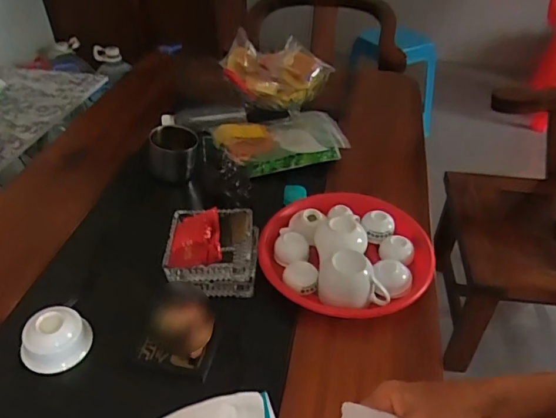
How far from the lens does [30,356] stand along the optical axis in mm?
575

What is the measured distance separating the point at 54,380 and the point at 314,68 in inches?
28.07

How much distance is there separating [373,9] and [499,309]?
3.337 ft

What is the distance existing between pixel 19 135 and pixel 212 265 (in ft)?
3.246

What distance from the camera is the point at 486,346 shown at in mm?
1336

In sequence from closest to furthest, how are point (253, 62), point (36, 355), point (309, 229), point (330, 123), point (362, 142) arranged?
point (36, 355)
point (309, 229)
point (330, 123)
point (253, 62)
point (362, 142)

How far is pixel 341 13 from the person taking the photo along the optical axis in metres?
1.683

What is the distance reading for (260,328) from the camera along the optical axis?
0.649 metres

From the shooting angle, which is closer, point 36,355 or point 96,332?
point 36,355

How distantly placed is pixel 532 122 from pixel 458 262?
4.248 ft

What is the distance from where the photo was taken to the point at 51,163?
2.987 feet

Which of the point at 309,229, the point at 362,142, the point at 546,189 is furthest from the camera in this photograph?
the point at 546,189

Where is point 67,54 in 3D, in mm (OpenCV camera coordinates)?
(-882, -647, 1947)

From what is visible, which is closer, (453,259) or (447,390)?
(447,390)

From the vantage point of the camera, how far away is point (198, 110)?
102.4 cm

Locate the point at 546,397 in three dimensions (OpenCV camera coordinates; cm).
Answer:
(19.1, 13.4, 33.0)

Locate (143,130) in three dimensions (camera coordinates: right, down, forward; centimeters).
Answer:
(-28.1, -16.4, 97.1)

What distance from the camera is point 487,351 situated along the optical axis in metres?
1.336

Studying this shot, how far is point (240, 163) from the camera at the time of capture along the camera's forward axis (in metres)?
0.890

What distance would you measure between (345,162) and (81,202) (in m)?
0.503

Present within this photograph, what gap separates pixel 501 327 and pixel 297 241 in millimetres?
912

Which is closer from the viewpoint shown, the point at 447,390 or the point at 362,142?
the point at 447,390

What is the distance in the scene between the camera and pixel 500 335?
1324 mm
